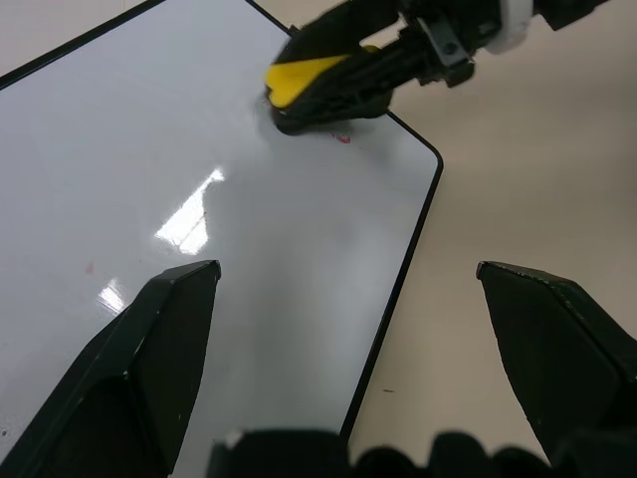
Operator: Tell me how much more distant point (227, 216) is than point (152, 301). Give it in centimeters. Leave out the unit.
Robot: 9.7
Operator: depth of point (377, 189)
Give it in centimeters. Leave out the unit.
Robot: 21.3
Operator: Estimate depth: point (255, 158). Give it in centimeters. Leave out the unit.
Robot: 19.0
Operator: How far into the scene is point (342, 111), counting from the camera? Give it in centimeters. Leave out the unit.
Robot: 19.1
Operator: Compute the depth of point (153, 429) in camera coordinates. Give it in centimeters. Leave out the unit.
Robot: 6.4
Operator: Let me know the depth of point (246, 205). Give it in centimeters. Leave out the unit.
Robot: 17.5
